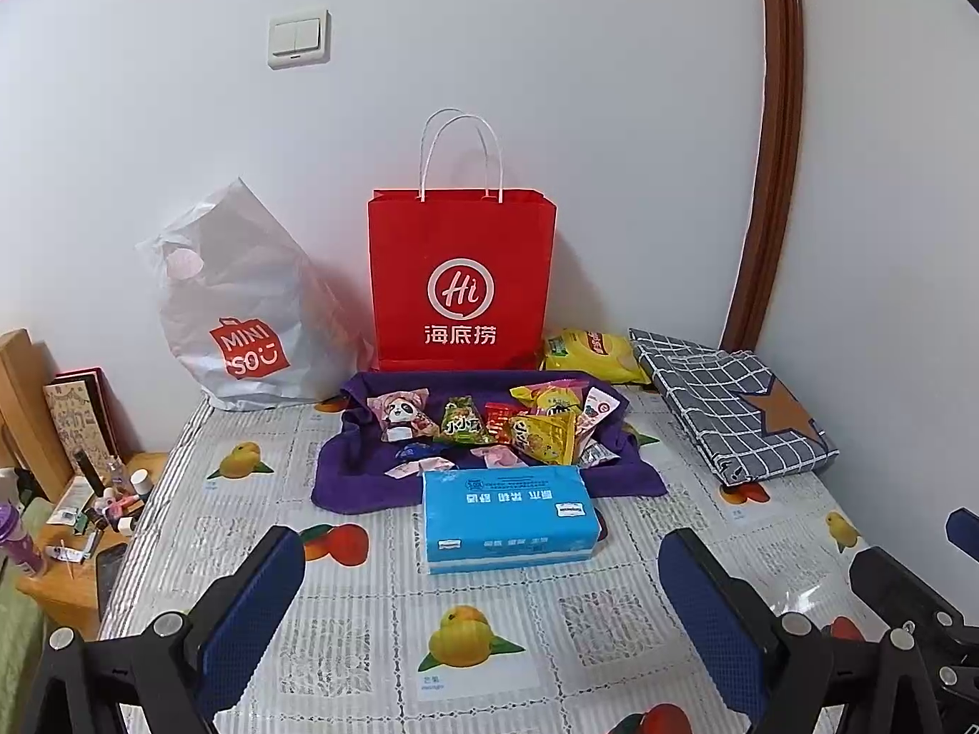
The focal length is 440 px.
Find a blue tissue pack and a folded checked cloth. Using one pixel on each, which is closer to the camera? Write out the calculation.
Blue tissue pack: pixel (507, 515), depth ≈ 37.7 cm
Folded checked cloth: pixel (732, 405), depth ≈ 61.6 cm
Depths: 37.7 < 61.6
Answer: blue tissue pack
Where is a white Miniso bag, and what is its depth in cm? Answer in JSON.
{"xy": [239, 319], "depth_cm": 47.3}
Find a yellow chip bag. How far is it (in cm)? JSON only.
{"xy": [593, 355], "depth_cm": 66.4}
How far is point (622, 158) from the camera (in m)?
0.592
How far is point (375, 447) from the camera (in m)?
0.523
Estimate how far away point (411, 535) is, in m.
0.426
